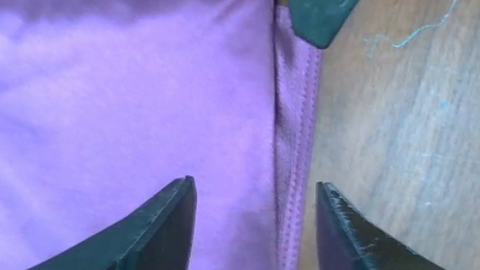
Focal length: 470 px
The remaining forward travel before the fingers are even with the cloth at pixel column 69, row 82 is 0.09 m.
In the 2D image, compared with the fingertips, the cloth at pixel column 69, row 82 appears higher.
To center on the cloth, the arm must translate left.
